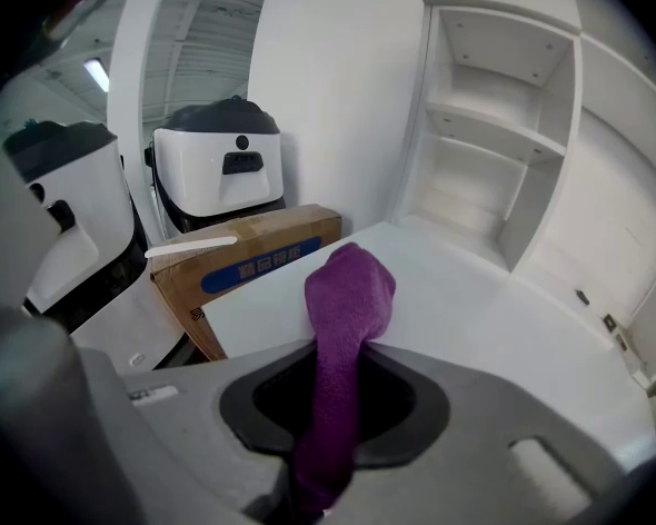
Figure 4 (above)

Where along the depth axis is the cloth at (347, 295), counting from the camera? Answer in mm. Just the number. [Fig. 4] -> 103
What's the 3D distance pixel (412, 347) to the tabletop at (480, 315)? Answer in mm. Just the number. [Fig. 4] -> 114
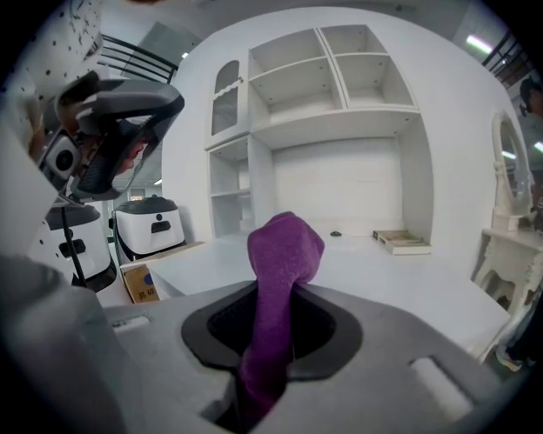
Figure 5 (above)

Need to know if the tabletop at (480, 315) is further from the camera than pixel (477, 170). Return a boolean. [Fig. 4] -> false
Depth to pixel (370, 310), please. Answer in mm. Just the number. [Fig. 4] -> 101
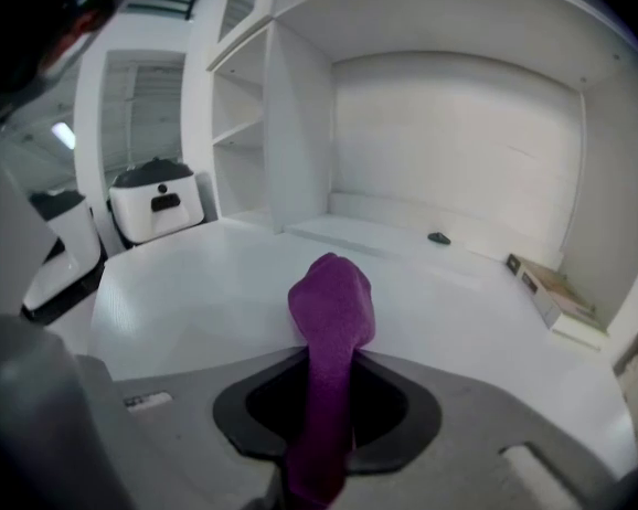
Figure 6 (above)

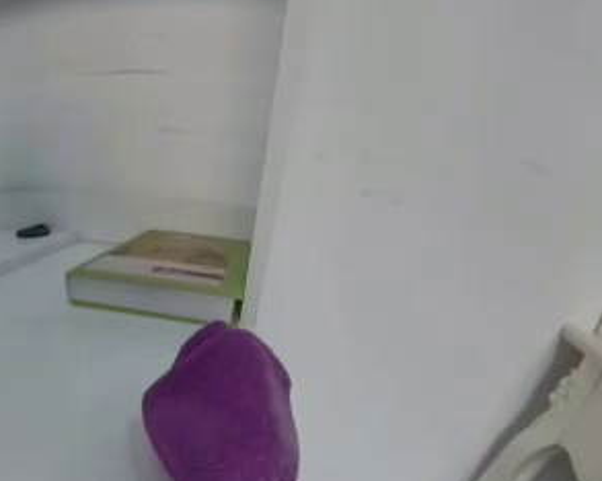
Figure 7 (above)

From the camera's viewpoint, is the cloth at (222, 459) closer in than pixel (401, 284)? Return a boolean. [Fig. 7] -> true
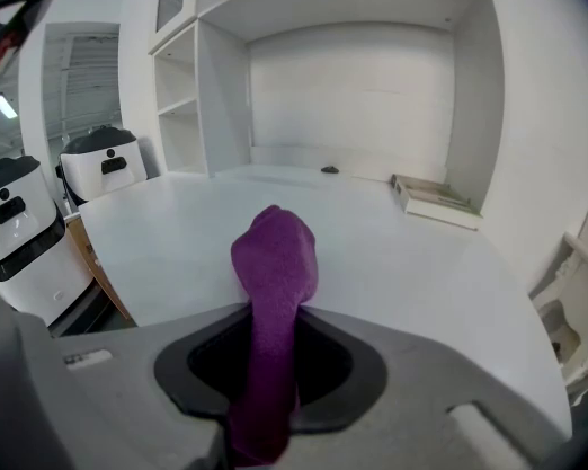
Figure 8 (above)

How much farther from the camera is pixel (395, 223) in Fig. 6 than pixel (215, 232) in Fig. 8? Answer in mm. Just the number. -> 192
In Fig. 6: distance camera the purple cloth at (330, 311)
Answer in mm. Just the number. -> 98
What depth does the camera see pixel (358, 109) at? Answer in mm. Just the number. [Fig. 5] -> 324
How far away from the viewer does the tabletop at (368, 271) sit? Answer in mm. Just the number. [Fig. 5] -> 283
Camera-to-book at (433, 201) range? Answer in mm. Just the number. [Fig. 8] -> 276
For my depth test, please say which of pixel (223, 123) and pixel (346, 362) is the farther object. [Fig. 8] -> pixel (223, 123)
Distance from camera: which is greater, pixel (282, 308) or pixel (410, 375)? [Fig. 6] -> pixel (282, 308)
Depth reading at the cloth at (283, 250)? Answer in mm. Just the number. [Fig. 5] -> 100
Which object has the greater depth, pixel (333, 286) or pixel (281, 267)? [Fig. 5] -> pixel (333, 286)
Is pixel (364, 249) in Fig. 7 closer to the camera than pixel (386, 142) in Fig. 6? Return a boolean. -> false
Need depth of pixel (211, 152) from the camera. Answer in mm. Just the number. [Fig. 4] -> 429
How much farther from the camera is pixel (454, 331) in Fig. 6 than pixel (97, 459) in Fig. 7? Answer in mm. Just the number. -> 34
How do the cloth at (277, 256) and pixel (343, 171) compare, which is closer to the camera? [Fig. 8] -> cloth at (277, 256)
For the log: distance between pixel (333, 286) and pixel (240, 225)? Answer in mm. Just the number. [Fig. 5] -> 714
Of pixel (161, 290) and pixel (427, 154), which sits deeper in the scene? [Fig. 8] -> pixel (427, 154)
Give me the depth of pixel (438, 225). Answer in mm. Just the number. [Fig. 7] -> 545
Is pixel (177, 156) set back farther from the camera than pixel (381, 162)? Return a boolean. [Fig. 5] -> true
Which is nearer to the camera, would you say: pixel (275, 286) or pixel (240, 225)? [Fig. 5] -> pixel (275, 286)
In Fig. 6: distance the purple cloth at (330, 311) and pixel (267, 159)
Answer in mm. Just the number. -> 321
